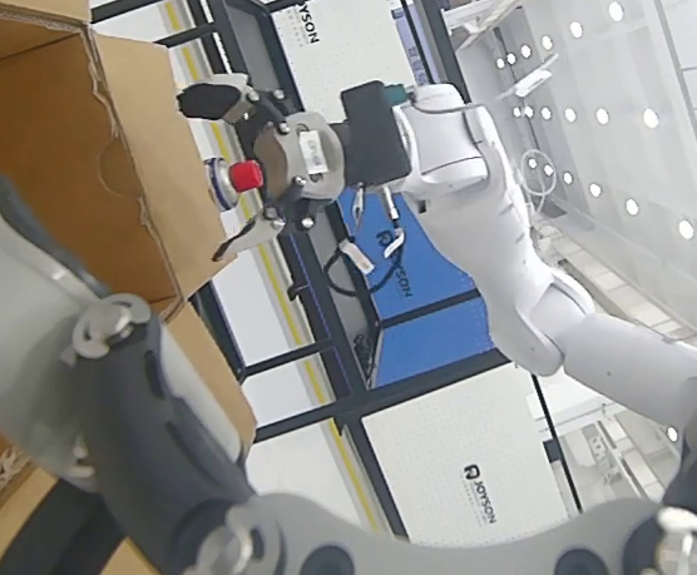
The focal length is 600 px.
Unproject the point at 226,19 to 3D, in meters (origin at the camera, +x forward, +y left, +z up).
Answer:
(0.977, 0.210, 0.441)

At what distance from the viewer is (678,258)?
572.8 centimetres

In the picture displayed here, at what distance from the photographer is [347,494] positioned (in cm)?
368.3

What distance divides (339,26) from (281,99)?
2.827 meters

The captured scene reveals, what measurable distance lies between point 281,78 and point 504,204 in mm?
821

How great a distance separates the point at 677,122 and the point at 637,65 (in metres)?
0.771

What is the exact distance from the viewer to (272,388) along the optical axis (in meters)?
3.129

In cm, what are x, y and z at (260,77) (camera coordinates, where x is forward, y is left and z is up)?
(104.7, 16.0, 36.6)

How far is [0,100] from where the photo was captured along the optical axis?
486mm

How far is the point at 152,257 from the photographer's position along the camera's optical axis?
1.658 ft

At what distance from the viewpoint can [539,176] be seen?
625.5 centimetres

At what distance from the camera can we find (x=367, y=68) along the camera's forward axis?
10.119ft

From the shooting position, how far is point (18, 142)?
49.5 centimetres

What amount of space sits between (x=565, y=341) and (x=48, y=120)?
1.697 ft

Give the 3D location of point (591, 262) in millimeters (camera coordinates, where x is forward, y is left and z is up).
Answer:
(6287, -2606, 222)

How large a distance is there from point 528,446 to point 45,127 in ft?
11.569

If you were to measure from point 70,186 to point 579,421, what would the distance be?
4349 millimetres

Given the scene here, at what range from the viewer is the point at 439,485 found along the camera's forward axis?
372.1 centimetres
